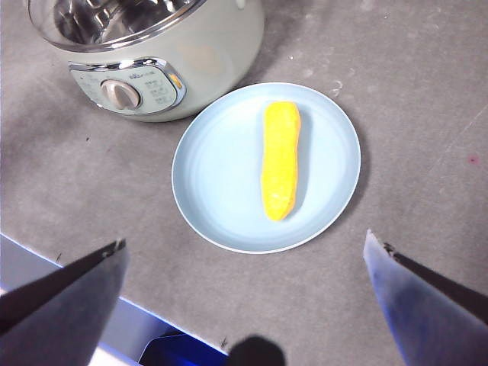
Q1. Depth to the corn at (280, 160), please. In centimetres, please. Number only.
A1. 34.1

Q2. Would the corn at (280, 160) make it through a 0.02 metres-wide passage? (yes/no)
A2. no

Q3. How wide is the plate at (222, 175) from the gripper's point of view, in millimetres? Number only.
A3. 200

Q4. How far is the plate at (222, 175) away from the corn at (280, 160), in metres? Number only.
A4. 0.077

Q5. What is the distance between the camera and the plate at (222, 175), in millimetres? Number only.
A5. 385

